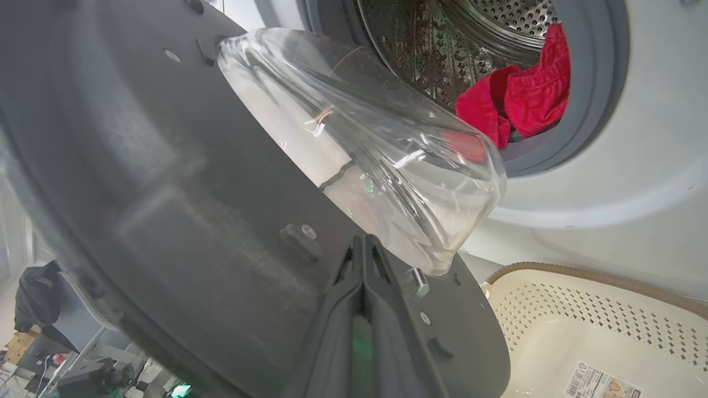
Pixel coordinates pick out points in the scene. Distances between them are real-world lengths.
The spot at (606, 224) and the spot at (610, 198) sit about 1.6 inches from each other.
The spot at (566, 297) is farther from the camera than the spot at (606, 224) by 4.7 inches.
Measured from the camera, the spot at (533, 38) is 16.8 inches away.
